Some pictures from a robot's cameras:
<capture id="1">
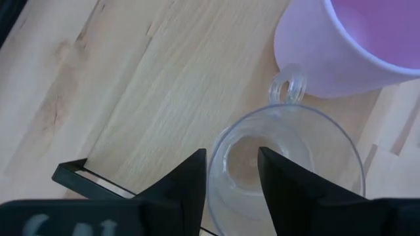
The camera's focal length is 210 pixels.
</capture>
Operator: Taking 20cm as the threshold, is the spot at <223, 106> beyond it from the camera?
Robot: Yes
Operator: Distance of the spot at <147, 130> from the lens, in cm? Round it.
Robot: 33cm
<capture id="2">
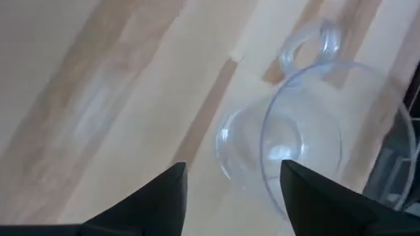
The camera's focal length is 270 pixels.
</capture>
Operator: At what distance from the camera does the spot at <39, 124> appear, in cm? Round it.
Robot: 16cm
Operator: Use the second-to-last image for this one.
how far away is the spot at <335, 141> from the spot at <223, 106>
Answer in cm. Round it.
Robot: 19cm
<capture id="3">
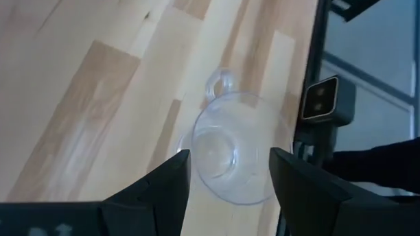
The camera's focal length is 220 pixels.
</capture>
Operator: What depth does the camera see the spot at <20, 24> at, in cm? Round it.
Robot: 20cm
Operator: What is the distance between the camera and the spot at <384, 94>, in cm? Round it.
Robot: 163cm
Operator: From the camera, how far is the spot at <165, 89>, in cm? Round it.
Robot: 22cm
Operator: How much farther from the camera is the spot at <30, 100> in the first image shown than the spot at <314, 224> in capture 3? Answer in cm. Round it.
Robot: 26cm
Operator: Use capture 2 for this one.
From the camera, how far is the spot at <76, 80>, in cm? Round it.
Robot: 17cm
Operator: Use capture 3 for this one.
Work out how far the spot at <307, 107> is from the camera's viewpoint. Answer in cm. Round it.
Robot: 25cm
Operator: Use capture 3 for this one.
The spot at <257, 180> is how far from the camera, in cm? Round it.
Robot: 23cm
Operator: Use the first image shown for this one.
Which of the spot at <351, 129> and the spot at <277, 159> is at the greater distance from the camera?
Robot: The spot at <351, 129>
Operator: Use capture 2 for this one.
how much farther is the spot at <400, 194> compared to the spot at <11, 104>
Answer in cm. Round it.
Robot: 4cm
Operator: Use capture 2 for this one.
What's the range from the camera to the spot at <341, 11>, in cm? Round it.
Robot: 21cm
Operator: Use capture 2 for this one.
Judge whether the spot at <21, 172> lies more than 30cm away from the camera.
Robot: No
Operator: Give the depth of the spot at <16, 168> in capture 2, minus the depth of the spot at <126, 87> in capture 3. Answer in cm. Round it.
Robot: -6cm
